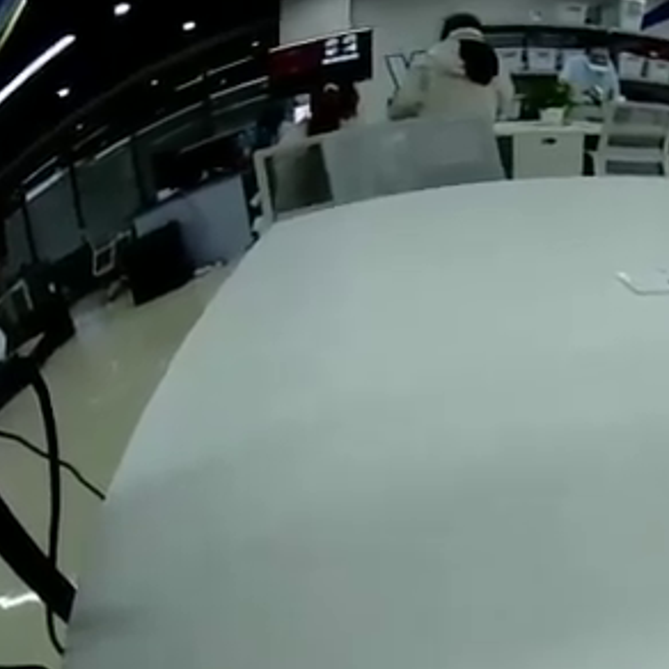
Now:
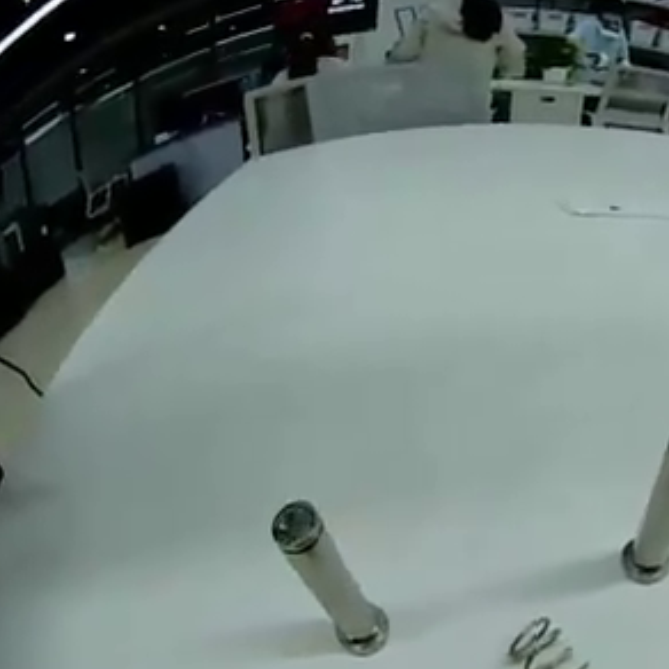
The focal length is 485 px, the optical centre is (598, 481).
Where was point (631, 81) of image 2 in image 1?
[625, 115]
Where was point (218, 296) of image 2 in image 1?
[288, 396]
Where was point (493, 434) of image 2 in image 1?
[641, 555]
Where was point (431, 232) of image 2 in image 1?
[502, 321]
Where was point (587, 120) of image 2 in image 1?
[589, 159]
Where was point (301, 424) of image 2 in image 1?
[442, 555]
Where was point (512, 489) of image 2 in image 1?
out of view
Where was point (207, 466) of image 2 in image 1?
[345, 603]
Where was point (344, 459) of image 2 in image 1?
[503, 592]
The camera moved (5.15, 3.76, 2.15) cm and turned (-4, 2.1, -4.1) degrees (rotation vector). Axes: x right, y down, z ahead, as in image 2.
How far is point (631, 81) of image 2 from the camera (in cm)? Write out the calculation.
Same point in image 1: (625, 115)
Lens distortion: too large to triangulate
Depth by eye ≈ 207.5 cm
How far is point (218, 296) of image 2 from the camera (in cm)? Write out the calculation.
Same point in image 1: (288, 396)
Lens distortion: too large to triangulate
Depth by eye ≈ 24.8 cm
